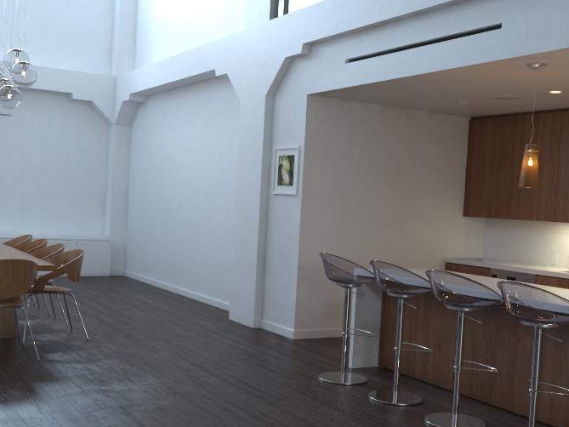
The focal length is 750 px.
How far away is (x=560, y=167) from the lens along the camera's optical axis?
7.68 m

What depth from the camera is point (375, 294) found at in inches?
258

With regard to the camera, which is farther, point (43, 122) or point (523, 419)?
point (43, 122)

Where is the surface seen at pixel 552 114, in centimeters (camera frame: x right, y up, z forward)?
(275, 102, 780)

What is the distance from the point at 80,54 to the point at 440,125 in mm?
6782

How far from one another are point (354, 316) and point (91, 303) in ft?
14.0

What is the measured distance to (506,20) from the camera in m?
5.43

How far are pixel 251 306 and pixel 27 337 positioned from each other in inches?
95.1

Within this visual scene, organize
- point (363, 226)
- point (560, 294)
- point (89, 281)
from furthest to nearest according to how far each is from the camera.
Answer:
point (89, 281)
point (363, 226)
point (560, 294)

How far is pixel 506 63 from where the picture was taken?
5578mm

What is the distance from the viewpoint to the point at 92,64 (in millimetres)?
12771

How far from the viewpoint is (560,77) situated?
238 inches

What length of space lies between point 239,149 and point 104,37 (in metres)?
5.35

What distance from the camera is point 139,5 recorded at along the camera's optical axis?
12689 millimetres

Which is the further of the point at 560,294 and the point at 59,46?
the point at 59,46

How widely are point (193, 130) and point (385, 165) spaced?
3.41m

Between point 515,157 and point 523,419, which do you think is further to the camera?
point 515,157

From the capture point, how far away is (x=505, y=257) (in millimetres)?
8736

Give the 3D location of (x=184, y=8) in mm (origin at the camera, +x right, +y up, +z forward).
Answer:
(-1443, 2975, 11014)

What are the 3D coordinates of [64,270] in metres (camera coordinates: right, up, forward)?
(-2.03, -0.53, 6.93)

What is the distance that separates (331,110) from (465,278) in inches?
138

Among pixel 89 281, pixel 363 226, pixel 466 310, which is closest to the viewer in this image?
pixel 466 310

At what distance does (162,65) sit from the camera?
35.7ft
